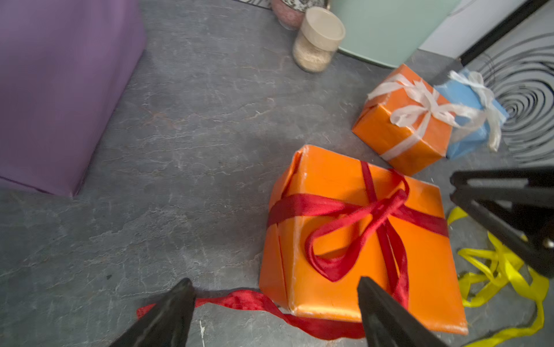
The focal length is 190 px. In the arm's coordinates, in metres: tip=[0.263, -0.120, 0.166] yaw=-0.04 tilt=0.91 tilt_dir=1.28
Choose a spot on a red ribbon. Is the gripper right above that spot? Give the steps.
Red ribbon: at (239, 300)
Going straight down, the gripper lands at: (235, 272)
Error right in the picture ≈ 0.007 m
Error up in the picture ≈ -0.028 m
Picture right, in the arm's axes = (cos(yaw), sin(yaw)) = (cos(-0.04), sin(-0.04)) = (0.999, -0.040)
Picture up, in the arm's axes = (-sin(yaw), cos(yaw)) = (0.040, 0.999)
Move = error right × picture right + error up × picture up = 0.007 × (0.999, -0.040) + (-0.028) × (0.040, 0.999) = (0.006, -0.028) m
New position = tip + move = (0.263, -0.120) + (0.006, -0.028) = (0.269, -0.148) m
Distance to move = √(0.006² + (-0.028)²) = 0.029 m
Lined up (within 0.02 m)? 0.029 ≥ 0.02, so no
